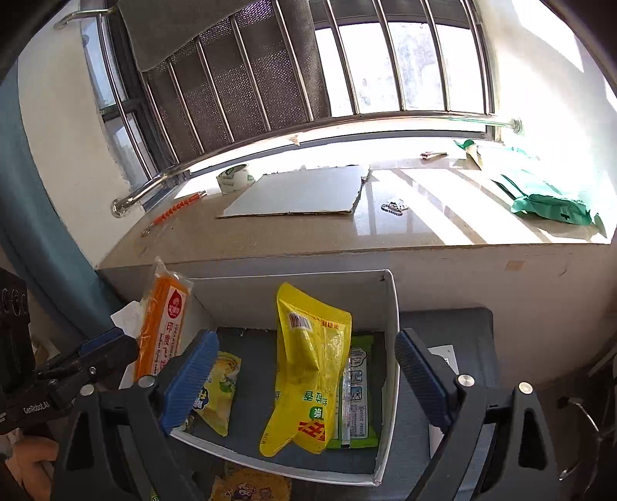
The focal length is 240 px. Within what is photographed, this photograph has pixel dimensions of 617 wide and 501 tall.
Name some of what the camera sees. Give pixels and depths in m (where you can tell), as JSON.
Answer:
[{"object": "yellow-green snack bag", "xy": [218, 389], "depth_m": 0.259}, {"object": "green packet", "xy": [360, 389], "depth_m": 0.247}, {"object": "stone windowsill", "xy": [386, 227], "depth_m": 0.296}, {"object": "long orange packet", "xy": [162, 327]}, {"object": "yellow pouch", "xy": [309, 370]}, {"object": "white open box", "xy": [391, 309]}]

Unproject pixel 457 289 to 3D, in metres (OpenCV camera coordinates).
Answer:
(0.212, 0.031, 0.277)

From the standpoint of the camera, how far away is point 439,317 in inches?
11.99

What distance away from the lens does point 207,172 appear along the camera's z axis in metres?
0.845

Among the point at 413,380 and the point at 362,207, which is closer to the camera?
the point at 413,380

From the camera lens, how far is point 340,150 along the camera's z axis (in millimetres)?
611

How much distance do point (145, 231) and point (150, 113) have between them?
0.508 meters

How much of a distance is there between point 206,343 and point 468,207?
0.370 m

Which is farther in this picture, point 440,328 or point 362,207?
point 362,207

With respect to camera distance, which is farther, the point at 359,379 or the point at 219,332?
the point at 219,332

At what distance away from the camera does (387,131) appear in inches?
25.17

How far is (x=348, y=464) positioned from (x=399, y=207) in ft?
1.131

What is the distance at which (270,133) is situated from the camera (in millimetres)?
605

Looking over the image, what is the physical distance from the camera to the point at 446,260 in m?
0.253

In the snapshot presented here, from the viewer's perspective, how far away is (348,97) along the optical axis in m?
0.498

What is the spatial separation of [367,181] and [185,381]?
430 mm

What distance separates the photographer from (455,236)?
0.251 m

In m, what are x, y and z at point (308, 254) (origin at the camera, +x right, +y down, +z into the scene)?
(0.006, -0.015, 0.296)
